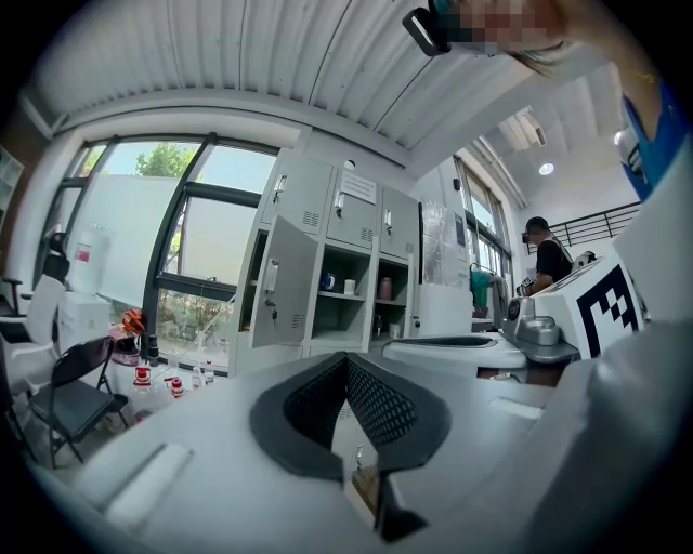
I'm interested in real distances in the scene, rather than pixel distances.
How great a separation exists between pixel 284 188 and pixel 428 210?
1003 millimetres

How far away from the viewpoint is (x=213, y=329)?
1251 mm

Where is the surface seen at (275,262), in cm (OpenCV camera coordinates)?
(-23.3, -3.9, 50.7)

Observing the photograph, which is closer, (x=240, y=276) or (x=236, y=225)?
(x=240, y=276)

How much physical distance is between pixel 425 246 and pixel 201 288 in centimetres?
174.0

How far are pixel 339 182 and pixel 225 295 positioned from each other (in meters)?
1.213

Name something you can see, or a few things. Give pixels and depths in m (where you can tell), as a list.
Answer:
- grey locker (357, 272): 0.971 m
- black chair (70, 395)
- white wrapped appliance (444, 308): 0.949 m

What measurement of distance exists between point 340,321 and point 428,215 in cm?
100.4

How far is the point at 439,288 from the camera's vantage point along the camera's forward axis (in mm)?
944

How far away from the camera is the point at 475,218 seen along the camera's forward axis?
115.91 inches

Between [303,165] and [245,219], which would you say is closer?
[303,165]

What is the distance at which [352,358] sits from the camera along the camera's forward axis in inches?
3.74

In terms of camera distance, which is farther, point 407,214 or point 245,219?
point 245,219

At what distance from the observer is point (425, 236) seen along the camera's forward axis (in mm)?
1063

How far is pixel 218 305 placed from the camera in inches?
49.66

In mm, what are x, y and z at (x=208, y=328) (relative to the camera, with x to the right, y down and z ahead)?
(-1309, 515, 1231)

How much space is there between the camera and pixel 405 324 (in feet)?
2.232

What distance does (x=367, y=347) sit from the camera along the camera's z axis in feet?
1.667
